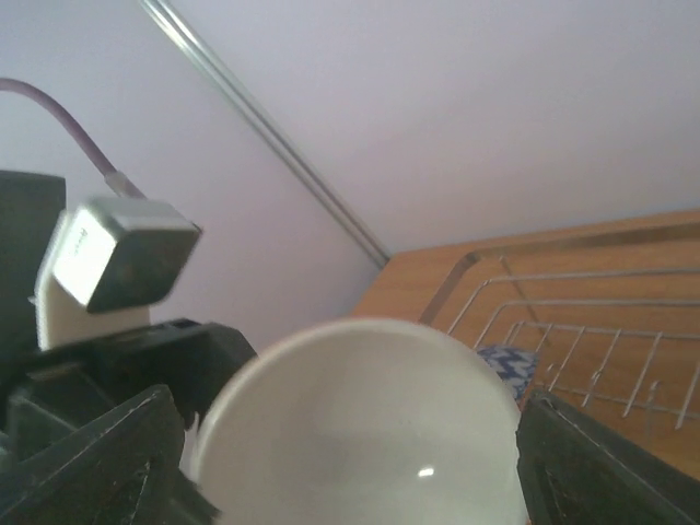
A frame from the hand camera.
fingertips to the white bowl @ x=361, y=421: 0.2 inches to the right, 1.9 inches down, 1.7 inches forward
